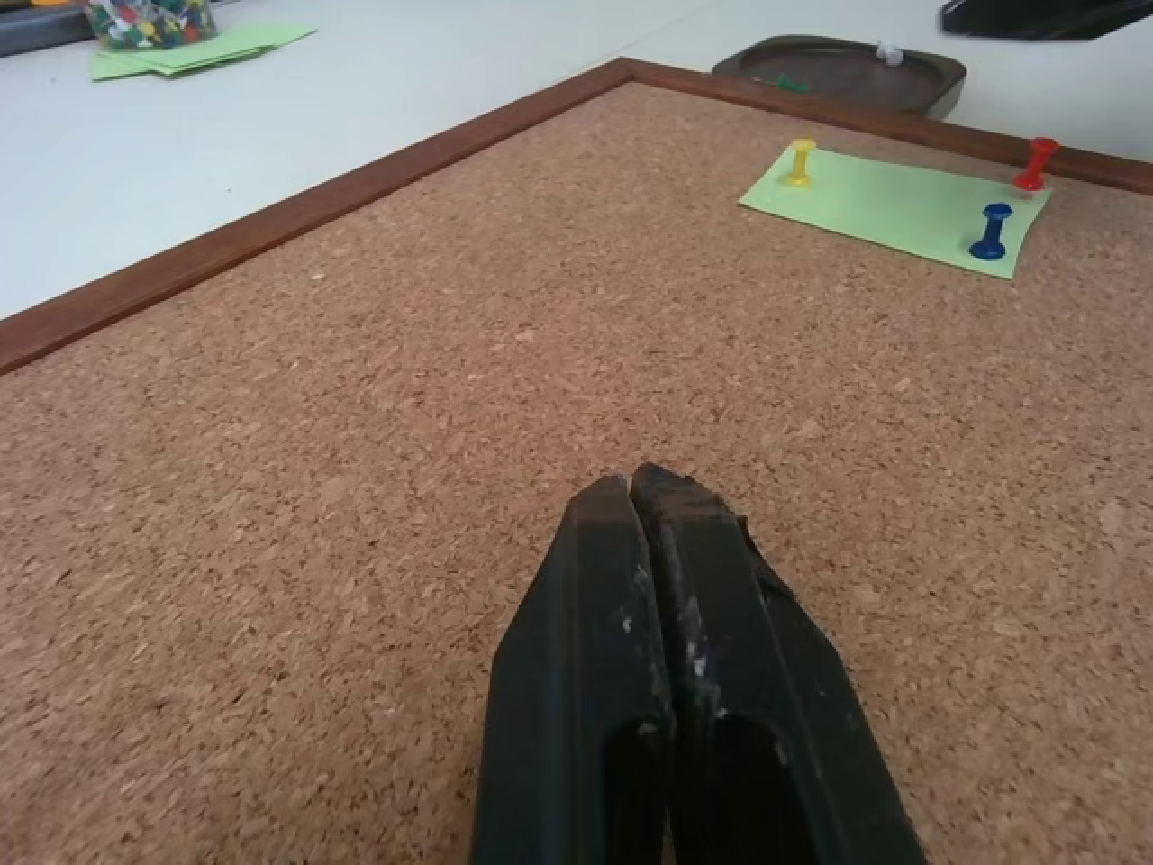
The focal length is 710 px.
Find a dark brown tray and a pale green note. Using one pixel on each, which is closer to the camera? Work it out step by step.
Dark brown tray: at (835, 67), depth ~ 29.4 cm
Pale green note: at (919, 211), depth ~ 19.3 cm
Comparison: 19.3 < 29.4
Closer to the camera: pale green note
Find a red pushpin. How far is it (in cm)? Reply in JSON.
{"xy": [1027, 181], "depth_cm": 20.1}
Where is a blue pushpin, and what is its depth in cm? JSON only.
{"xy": [991, 251], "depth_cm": 17.4}
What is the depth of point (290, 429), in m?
0.13
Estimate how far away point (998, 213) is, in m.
0.17
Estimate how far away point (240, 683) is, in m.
0.10
